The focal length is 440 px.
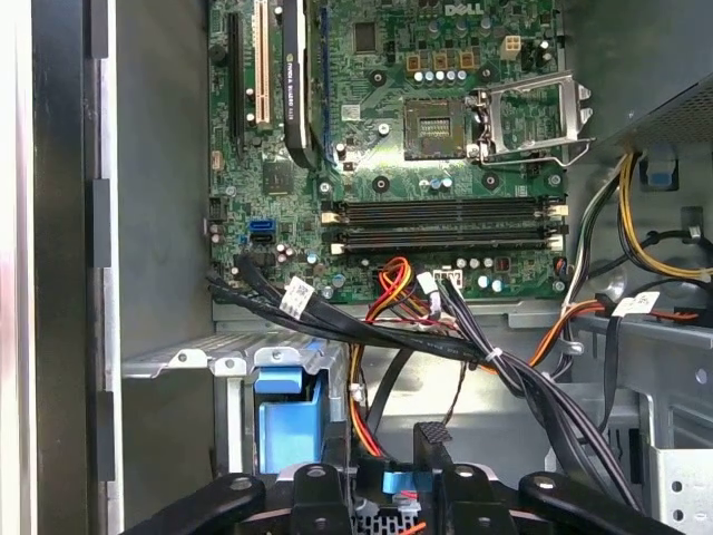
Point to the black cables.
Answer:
(379,336)

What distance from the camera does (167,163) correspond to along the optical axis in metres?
0.246

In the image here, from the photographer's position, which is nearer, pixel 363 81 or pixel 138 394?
pixel 138 394

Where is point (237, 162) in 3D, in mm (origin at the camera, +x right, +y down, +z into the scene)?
(-81, -77, 310)

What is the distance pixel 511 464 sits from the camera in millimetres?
314

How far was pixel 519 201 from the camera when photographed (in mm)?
295

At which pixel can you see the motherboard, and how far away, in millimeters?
(401, 134), 306 millimeters

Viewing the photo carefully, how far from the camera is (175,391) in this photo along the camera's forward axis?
0.838ft

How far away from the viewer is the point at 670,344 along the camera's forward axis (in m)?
0.196

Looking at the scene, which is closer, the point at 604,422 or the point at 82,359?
the point at 82,359

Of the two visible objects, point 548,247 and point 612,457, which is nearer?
point 612,457

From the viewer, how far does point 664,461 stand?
0.506ft

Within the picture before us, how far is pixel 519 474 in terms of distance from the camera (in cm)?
31.4

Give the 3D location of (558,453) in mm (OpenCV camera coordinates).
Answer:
(95, 84, 203)

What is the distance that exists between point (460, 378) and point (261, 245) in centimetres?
16.9

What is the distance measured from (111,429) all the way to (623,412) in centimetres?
31.0

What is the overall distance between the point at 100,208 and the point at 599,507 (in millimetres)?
175

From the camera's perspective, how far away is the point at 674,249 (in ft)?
0.995

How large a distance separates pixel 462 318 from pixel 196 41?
25.3 centimetres
